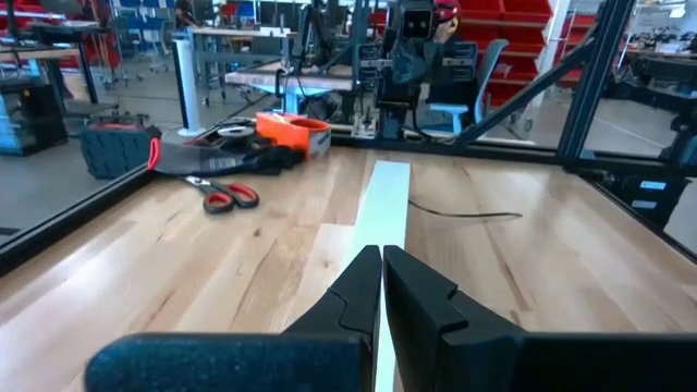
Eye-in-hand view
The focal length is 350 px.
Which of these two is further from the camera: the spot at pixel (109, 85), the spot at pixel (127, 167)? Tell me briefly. The spot at pixel (109, 85) is farther.
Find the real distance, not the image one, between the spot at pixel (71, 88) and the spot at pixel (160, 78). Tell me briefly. The distance is about 5.0 ft.
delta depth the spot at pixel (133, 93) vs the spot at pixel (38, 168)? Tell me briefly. The spot at pixel (133, 93) sits 4.8 ft further back.
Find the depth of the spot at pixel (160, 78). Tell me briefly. That's 16.9 ft.
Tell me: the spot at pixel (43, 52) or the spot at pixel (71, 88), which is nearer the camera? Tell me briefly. The spot at pixel (43, 52) is in front.
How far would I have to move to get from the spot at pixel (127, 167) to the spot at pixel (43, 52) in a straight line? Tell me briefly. 4.7 ft
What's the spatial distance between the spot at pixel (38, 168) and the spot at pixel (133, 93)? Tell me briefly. About 5.9 ft, straight-line.
